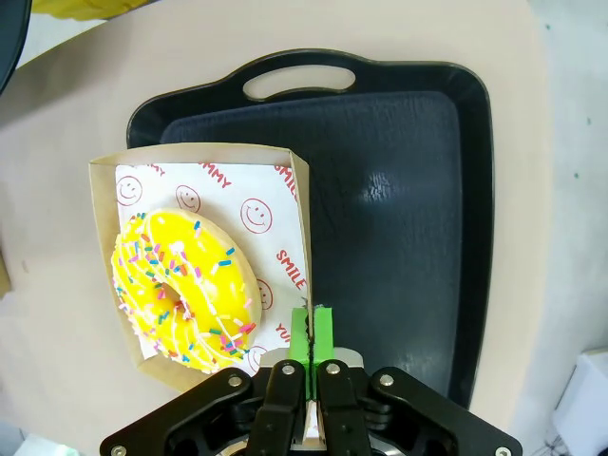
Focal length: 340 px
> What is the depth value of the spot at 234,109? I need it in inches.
It's 10.3 inches away.
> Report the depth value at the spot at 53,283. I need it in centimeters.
The spot at 53,283 sits about 32.9 centimeters away.
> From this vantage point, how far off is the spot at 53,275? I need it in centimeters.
32.6 centimeters, roughly.
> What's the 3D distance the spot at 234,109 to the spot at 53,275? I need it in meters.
I'd say 0.287 meters.
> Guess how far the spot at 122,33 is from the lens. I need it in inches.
Estimated at 9.8 inches.
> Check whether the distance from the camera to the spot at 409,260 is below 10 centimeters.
No.
